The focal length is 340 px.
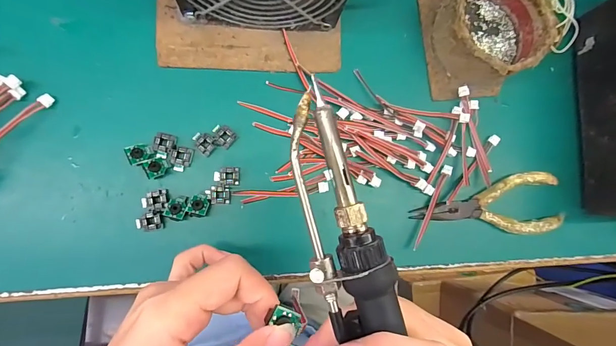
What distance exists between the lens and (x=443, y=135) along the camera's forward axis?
0.289 meters

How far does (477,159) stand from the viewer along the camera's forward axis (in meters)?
0.293

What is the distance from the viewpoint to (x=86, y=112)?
256mm

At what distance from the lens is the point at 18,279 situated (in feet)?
0.825

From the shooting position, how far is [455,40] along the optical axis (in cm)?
26.6

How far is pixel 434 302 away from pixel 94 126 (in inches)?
31.29

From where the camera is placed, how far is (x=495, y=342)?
2.027 feet

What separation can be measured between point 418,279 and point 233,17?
29.58 inches

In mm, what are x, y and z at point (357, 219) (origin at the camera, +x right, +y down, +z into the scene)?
(20, 19, 138)

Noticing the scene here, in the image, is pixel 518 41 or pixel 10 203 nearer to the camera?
pixel 10 203

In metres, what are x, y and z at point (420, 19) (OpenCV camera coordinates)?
(0.098, -0.133, 0.299)

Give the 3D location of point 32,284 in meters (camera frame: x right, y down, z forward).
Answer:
(-0.201, 0.082, 0.250)

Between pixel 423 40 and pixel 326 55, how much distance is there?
0.087m

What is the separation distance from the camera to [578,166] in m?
0.307

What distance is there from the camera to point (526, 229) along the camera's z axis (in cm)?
28.5

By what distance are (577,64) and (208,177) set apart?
33.6 centimetres

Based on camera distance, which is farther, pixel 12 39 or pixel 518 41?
pixel 518 41

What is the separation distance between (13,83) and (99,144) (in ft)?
0.223

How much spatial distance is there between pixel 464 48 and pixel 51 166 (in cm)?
32.0

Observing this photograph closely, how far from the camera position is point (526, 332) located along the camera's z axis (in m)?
0.552
